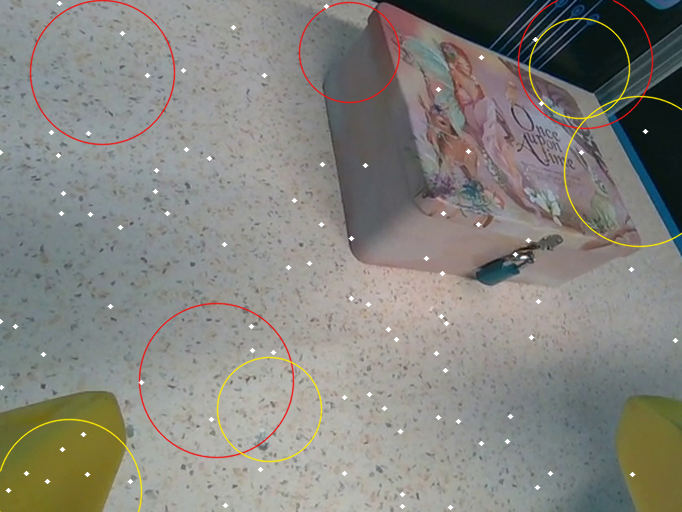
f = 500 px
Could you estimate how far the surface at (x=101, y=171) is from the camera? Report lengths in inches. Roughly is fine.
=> approx. 11 inches
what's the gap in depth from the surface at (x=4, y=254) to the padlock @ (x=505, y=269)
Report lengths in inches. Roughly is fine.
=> approx. 5 inches
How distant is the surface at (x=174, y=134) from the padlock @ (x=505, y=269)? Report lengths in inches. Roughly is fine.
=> approx. 10 inches
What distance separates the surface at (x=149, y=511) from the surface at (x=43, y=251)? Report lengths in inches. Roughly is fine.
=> approx. 5 inches
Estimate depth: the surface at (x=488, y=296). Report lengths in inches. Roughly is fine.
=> approx. 16 inches
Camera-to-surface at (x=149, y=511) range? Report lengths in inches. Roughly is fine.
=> approx. 9 inches
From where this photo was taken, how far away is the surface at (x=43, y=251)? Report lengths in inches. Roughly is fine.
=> approx. 10 inches
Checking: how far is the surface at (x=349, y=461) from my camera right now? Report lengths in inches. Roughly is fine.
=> approx. 11 inches
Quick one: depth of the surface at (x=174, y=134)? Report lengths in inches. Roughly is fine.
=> approx. 12 inches
